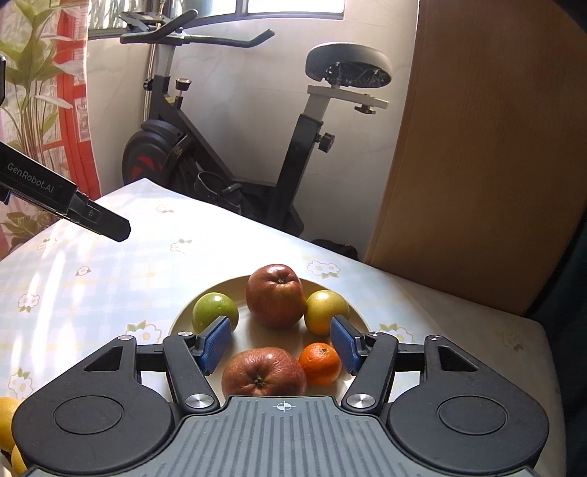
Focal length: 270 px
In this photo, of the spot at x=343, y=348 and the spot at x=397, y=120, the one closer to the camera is the spot at x=343, y=348.
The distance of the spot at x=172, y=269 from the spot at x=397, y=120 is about 82.5 cm.
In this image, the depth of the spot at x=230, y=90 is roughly 96.0 cm.
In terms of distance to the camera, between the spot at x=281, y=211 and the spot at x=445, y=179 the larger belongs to the spot at x=281, y=211.
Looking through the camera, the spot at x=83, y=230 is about 39.6 cm away.
